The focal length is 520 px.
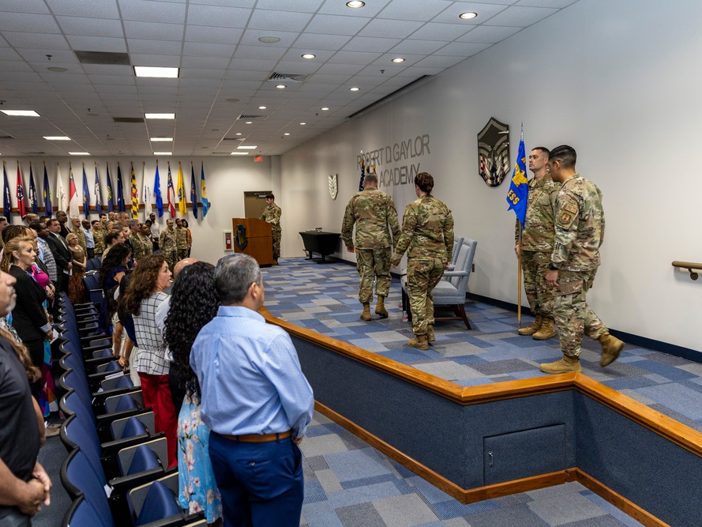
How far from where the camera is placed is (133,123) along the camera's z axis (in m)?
11.1

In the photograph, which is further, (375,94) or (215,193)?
(215,193)

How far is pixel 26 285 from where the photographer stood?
11.8ft

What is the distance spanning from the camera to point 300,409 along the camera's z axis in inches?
71.2

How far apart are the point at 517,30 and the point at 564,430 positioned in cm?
486

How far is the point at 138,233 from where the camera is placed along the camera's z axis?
1003 centimetres

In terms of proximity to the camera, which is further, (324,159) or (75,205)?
(75,205)

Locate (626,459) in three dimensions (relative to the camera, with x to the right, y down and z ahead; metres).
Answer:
(1.40, 0.99, 2.70)

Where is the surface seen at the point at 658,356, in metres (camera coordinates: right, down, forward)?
(2.64, 0.80, 4.57)

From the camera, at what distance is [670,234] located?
4.58m

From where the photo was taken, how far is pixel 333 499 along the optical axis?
2924 millimetres

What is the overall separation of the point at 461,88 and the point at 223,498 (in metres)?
6.75

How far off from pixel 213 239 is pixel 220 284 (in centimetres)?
1675

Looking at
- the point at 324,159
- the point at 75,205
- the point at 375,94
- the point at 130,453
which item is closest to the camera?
the point at 130,453

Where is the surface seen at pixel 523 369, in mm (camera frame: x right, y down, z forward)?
(1392, 853, 4259)

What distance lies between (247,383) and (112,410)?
1.66m

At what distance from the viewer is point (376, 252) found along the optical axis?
252 inches

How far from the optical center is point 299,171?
16.2m

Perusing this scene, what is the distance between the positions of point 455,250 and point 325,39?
3105 millimetres

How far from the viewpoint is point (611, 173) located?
5.10 meters

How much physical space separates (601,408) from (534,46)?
458 centimetres

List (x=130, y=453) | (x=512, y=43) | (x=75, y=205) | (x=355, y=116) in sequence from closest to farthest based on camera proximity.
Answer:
(x=130, y=453) < (x=512, y=43) < (x=355, y=116) < (x=75, y=205)
